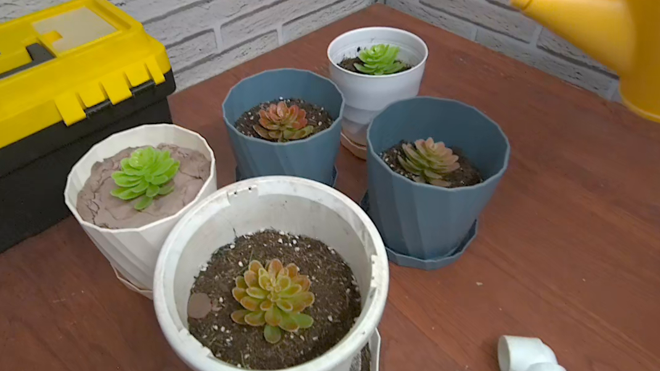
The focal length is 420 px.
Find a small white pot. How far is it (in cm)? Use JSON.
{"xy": [132, 247], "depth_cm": 36.6}
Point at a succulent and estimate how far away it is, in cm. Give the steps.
Location: (271, 291)
Edge pixels: (236, 300), (312, 302)
Apparent size = sqrt((312 - 236)^2 + (302 - 300)^2) = 76 px
Real size: about 5.7 cm
Distance = focal length * real size / apparent size = 420 * 5.7 / 76 = 31.5 cm
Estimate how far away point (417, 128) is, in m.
0.482
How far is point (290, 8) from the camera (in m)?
0.842
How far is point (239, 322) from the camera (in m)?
0.313
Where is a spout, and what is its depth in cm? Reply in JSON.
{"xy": [584, 13], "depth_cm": 26.8}
